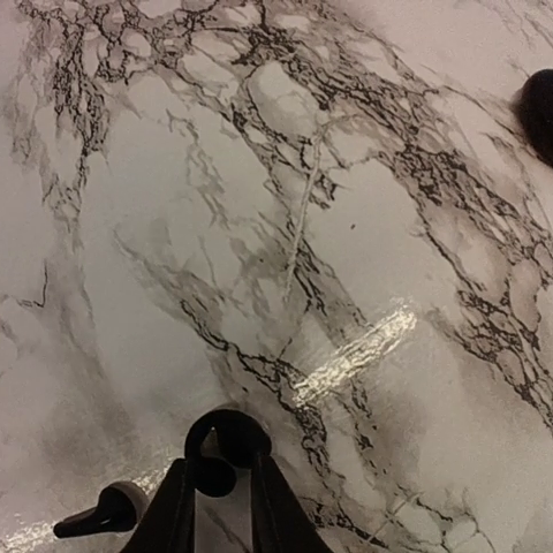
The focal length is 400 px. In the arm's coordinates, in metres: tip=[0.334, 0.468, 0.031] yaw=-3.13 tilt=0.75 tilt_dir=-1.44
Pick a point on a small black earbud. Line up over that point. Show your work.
Small black earbud: at (118, 512)
Where the gripper would land: (228, 466)
Offset right in the picture ≈ -0.033 m
Offset up in the picture ≈ -0.017 m
Picture right, in the arm's axes = (cos(yaw), sin(yaw)) = (cos(-3.13), sin(-3.13)) = (-1.000, -0.012)
Picture up, in the arm's axes = (-sin(yaw), cos(yaw)) = (0.012, -1.000)
Move = offset right × picture right + offset up × picture up = -0.033 × (-1.000, -0.012) + (-0.017) × (0.012, -1.000) = (0.033, 0.017) m
New position = tip + move = (0.334, 0.468) + (0.033, 0.017) = (0.367, 0.485) m
Distance to move = √(0.033² + 0.017²) = 0.037 m
Lined up to begin with (within 0.02 m)? 0.037 ≥ 0.02, so no
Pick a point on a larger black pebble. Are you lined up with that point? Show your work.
Larger black pebble: at (547, 114)
Where the gripper would land: (228, 466)
Offset right in the picture ≈ 0.134 m
Offset up in the picture ≈ 0.114 m
Picture right, in the arm's axes = (cos(yaw), sin(yaw)) = (cos(-3.13), sin(-3.13)) = (-1.000, -0.012)
Picture up, in the arm's axes = (-sin(yaw), cos(yaw)) = (0.012, -1.000)
Move = offset right × picture right + offset up × picture up = 0.134 × (-1.000, -0.012) + 0.114 × (0.012, -1.000) = (-0.133, -0.116) m
New position = tip + move = (0.334, 0.468) + (-0.133, -0.116) = (0.201, 0.352) m
Distance to move = √((-0.133)² + (-0.116)²) = 0.176 m
Lined up (within 0.02 m)? 0.176 ≥ 0.02, so no
